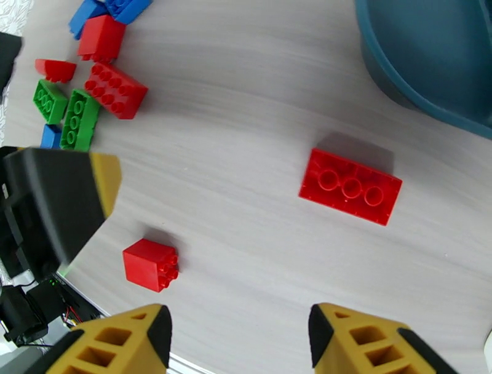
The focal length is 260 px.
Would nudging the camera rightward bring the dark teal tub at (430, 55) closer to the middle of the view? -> yes
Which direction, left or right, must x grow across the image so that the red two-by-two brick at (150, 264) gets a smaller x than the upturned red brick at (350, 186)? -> right
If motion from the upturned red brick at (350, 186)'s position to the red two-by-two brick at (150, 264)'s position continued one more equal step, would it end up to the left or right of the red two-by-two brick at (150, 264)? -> left
